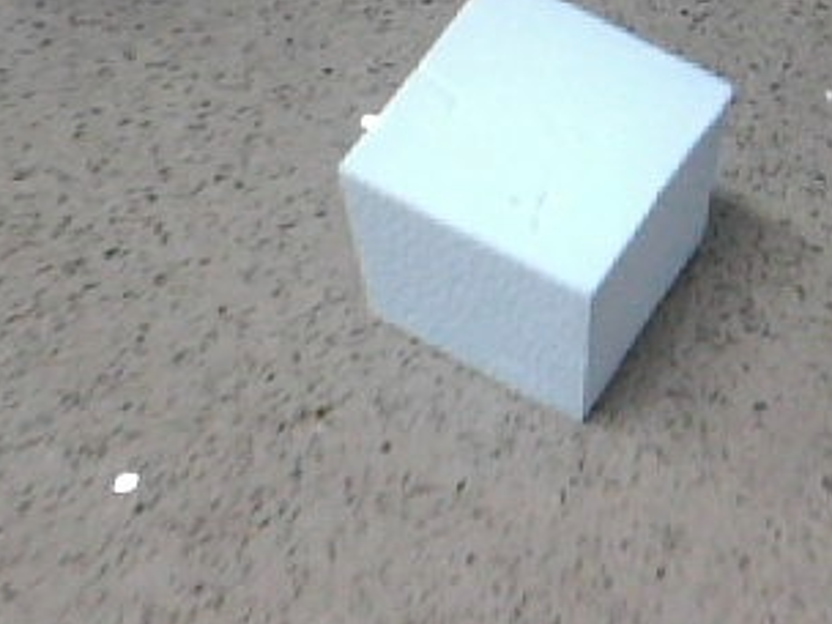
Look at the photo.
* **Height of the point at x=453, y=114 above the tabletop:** 60 millimetres
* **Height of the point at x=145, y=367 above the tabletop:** 0 millimetres
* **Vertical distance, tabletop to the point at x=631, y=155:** 60 millimetres
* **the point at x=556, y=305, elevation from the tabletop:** 50 millimetres
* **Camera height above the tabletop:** 287 millimetres
